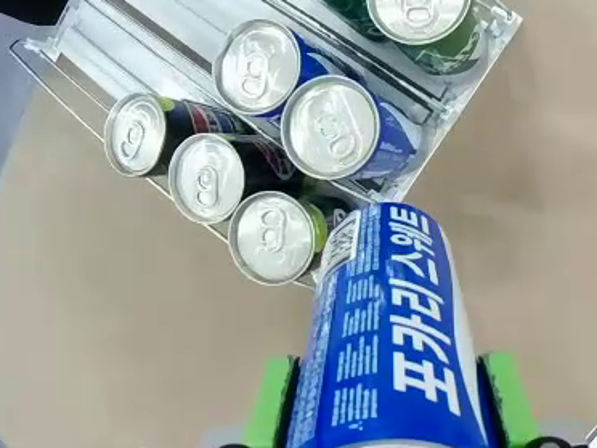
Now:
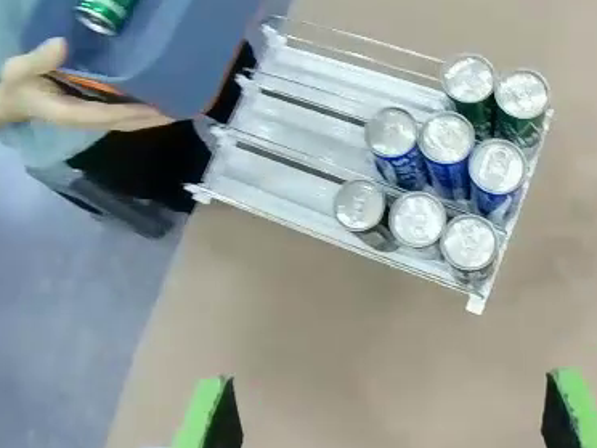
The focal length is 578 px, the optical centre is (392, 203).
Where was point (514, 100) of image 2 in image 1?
[399, 3]
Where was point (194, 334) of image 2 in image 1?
[29, 223]
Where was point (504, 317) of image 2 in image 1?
hidden
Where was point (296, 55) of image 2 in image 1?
out of view
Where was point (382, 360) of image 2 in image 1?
[209, 314]
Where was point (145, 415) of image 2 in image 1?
out of view
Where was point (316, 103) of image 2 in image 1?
out of view
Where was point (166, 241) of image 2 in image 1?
hidden
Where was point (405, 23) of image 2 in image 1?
out of view
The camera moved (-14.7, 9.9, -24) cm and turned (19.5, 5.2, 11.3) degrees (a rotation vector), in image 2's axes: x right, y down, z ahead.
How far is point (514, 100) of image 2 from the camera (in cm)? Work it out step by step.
In image 1: (399, 3)
Lens distortion: too large to triangulate
Estimated depth ≈ 52.9 cm
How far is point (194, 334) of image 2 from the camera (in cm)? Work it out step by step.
In image 1: (29, 223)
Lens distortion: too large to triangulate
Estimated depth ≈ 67.2 cm
